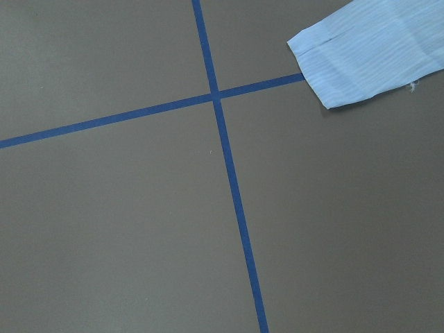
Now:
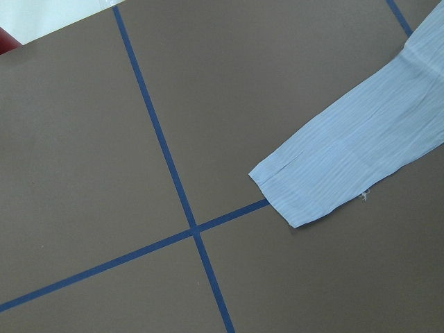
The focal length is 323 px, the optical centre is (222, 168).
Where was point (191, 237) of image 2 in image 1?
[210, 102]
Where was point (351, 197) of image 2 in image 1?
[398, 85]
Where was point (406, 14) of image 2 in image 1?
out of view
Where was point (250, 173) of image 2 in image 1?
[289, 41]
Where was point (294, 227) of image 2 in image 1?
[327, 107]
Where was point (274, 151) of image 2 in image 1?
[321, 20]
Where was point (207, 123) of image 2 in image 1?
out of view
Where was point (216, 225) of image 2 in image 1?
[241, 94]
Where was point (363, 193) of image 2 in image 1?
[412, 83]
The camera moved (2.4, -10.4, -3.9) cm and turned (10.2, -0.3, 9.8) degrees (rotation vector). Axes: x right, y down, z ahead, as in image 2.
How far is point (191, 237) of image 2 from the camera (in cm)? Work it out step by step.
Same point in image 1: (210, 102)
Lens distortion: small
Without the rotation = (210, 102) rotated by (-10.2, 0.3, -9.8) degrees = (206, 163)
Shift in y = 163 - 237 = -74 px
Pixels from centre = 163 - 168 = -5 px
Depth = (focal length * move down - pixels from centre * move ahead) / shift = (323 * (-10.4) - (-5) * (-3.9)) / (-74) = (-3359.2 - 19.5) / (-74) = -3378.7 / (-74) = 45.7 cm
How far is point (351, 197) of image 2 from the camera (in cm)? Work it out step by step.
Same point in image 1: (398, 85)
Lens distortion: small
Without the rotation = (398, 85) rotated by (-10.2, 0.3, -9.8) degrees = (382, 116)
Shift in y = 116 - 197 = -81 px
Pixels from centre = 116 - 168 = -52 px
Depth = (focal length * move down - pixels from centre * move ahead) / shift = (323 * (-10.4) - (-52) * (-3.9)) / (-81) = (-3359.2 - 202.8) / (-81) = -3562 / (-81) = 44.0 cm
